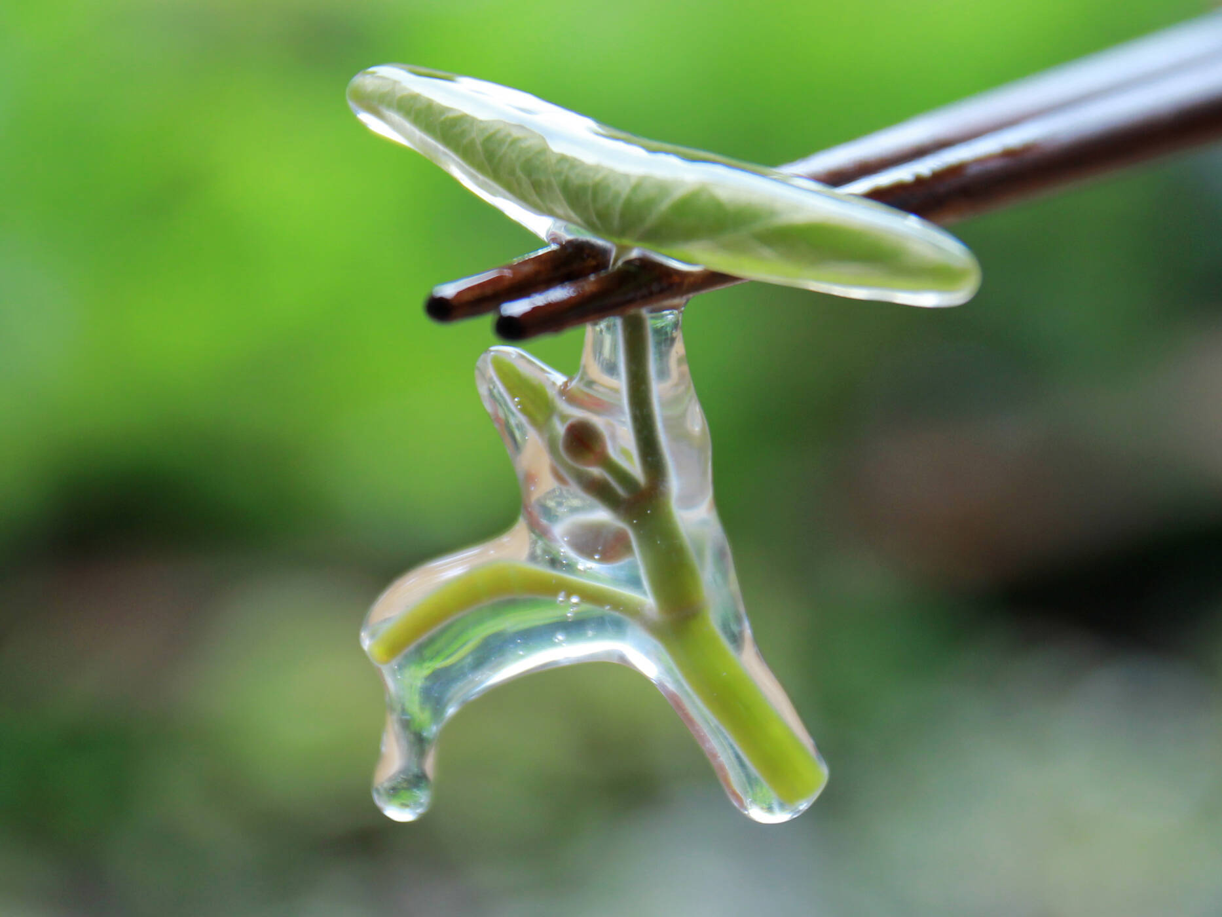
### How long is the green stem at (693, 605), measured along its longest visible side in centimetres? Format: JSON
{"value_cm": 3.3}

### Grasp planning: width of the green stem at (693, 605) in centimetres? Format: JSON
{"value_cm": 0.4}

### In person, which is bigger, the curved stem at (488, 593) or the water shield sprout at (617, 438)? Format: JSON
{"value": "water shield sprout"}

